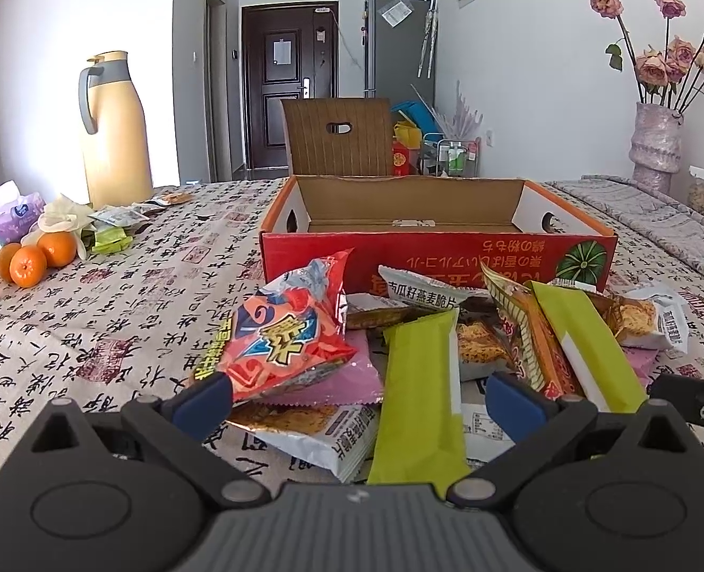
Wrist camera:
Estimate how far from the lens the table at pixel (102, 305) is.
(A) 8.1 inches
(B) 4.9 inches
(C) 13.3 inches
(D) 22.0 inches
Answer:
C
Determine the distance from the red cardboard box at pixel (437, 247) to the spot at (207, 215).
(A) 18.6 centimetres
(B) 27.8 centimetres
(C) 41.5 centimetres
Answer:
C
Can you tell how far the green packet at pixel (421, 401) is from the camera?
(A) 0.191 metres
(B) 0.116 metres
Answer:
A
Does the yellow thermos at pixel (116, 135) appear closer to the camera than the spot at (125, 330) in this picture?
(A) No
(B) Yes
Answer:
A
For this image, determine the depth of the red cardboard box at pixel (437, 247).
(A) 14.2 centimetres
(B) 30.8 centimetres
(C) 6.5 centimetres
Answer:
B
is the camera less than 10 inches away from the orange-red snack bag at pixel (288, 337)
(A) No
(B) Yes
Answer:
B
